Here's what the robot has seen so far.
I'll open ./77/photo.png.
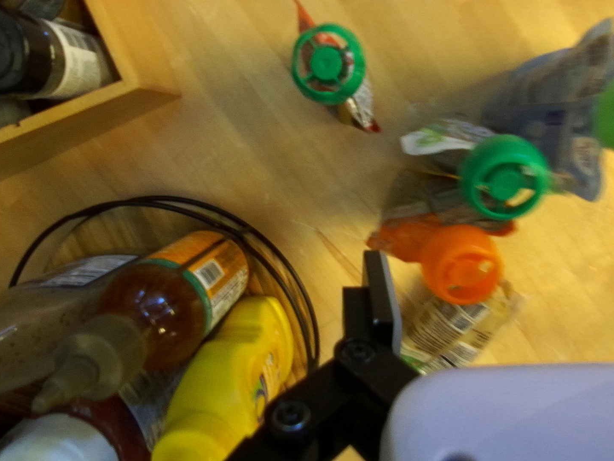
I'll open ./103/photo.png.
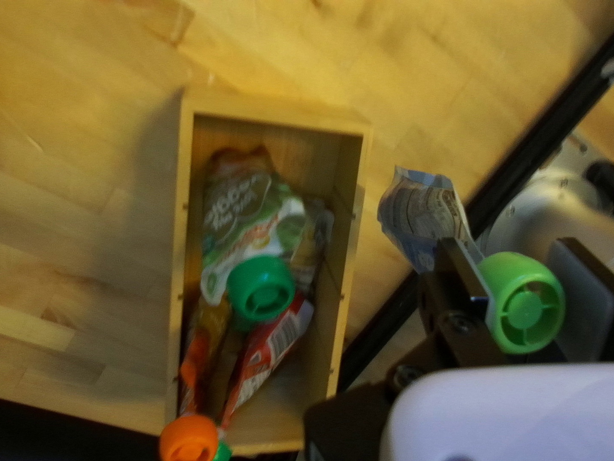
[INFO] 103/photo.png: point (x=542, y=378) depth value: 7.7 centimetres
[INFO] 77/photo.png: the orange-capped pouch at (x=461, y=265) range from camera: 17.7 centimetres
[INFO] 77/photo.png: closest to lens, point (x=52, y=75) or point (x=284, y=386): Point (x=52, y=75)
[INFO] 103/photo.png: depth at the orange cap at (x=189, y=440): 25.3 centimetres
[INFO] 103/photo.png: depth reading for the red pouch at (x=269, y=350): 33.8 centimetres
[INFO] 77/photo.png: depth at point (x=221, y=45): 32.8 centimetres
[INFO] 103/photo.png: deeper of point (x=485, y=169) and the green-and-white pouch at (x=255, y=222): Point (x=485, y=169)
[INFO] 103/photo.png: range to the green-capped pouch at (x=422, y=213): 20.8 centimetres
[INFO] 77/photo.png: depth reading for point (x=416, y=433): 7.0 centimetres
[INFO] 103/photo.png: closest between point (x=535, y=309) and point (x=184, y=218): Point (x=535, y=309)
